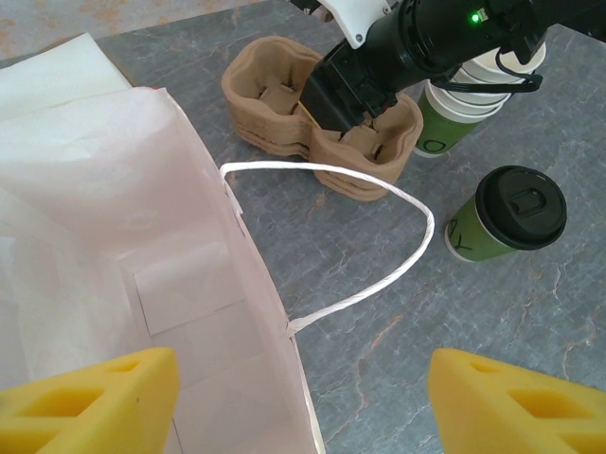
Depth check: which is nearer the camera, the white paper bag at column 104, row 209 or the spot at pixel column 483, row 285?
The white paper bag at column 104, row 209
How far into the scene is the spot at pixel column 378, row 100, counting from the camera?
About 30.8 centimeters
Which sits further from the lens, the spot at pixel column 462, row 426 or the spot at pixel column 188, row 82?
The spot at pixel column 188, row 82
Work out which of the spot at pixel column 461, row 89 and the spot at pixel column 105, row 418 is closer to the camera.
The spot at pixel column 105, row 418
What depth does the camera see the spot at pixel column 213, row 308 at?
About 41.1 centimeters
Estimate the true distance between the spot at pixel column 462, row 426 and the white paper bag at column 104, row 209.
About 26.6 centimeters
